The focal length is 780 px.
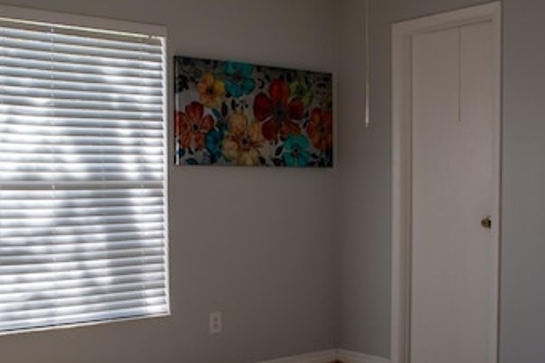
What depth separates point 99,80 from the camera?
157 inches

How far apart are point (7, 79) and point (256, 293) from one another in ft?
6.35

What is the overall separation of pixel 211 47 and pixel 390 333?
6.67 feet

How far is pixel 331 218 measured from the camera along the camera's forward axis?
16.9ft

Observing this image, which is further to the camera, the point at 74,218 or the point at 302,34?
the point at 302,34

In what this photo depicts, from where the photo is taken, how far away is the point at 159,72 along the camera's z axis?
4.25 meters

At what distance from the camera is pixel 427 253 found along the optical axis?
474cm

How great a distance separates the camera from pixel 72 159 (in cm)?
389

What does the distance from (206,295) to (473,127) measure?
5.80ft

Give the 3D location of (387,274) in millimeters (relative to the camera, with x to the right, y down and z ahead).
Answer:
(703, 573, 4859)

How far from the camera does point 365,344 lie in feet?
16.3

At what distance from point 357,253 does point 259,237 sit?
71 cm

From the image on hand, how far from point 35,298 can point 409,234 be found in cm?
228

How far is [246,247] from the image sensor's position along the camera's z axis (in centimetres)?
463

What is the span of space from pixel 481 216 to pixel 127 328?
2060 mm

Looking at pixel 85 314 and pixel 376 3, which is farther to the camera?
pixel 376 3

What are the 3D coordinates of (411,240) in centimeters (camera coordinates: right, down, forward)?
(84, 36, 483)

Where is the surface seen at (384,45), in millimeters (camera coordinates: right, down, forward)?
(674, -823, 4911)

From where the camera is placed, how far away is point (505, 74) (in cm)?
429

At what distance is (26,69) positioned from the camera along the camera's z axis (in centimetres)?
374
